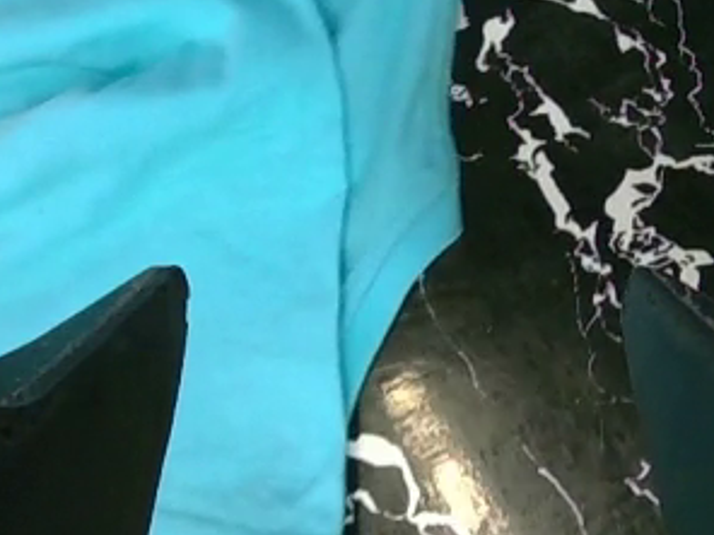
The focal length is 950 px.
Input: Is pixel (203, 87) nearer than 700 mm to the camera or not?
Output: yes
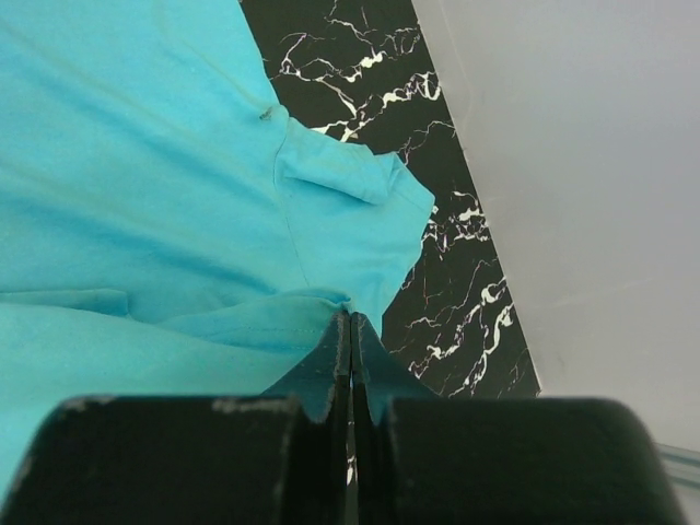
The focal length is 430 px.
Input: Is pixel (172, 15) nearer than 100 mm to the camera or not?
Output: no
